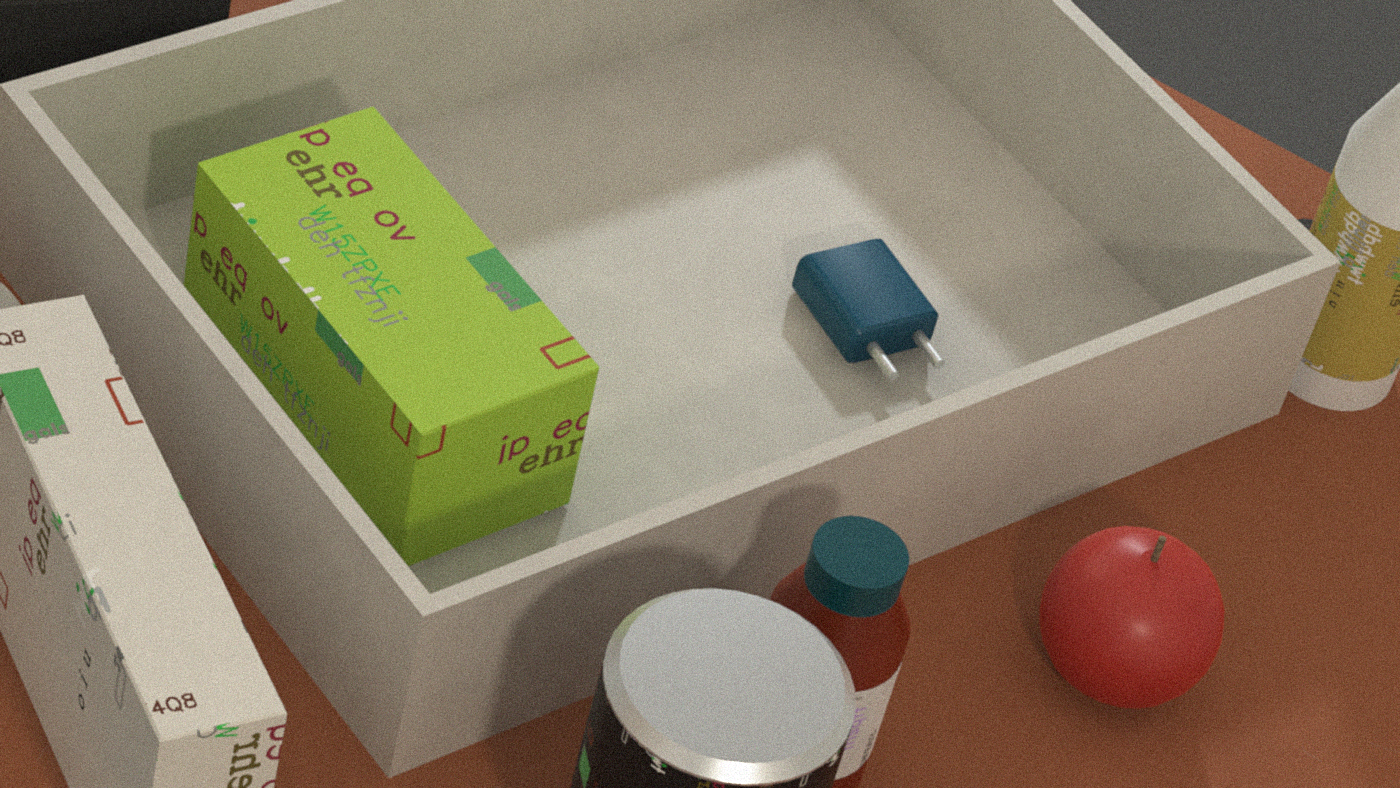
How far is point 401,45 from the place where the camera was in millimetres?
1435

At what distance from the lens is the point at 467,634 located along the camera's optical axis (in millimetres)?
1225

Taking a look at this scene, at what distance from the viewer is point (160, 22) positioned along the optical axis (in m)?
1.385

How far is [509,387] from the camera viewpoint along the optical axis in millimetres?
1290

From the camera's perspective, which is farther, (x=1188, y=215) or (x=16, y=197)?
(x=1188, y=215)

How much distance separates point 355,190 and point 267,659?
165 millimetres

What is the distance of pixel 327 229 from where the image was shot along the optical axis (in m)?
1.326

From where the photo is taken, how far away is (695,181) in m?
1.479

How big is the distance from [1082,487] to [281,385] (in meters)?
0.280

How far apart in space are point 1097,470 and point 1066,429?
0.039m

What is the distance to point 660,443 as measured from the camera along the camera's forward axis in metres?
1.378

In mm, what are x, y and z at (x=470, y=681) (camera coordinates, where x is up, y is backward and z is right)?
(-88, -1245, -70)

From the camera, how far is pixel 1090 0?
3049mm

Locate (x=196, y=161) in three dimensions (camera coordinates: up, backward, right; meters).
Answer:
(0.081, -1.411, -0.175)

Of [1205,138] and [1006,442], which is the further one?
[1205,138]

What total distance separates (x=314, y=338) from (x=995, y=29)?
0.330 metres

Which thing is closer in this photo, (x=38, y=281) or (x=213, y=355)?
(x=213, y=355)
